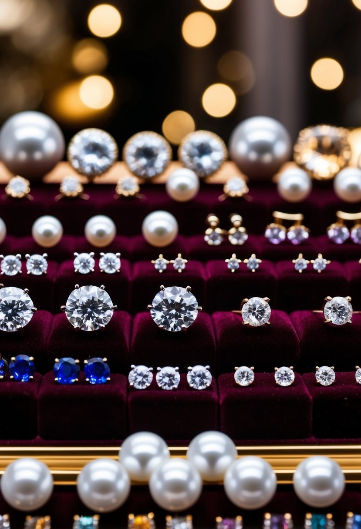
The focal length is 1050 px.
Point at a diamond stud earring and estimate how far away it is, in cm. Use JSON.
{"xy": [174, 308], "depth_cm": 18.4}
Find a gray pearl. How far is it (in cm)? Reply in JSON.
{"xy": [260, 146], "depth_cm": 23.5}
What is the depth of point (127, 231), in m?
0.23
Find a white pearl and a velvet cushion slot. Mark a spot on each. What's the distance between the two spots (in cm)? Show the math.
White pearl: at (143, 454), depth ≈ 16.8 cm
Velvet cushion slot: at (266, 406), depth ≈ 17.8 cm
Gap across the image ≈ 2.2 cm
Depth gap = 17.8 − 16.8 = 1.0 cm
Total distance = √(gap across the image² + depth gap²) = √(2.2² + 1.0²) = 2.4 cm
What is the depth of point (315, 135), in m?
0.24
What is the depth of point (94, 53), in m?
0.28
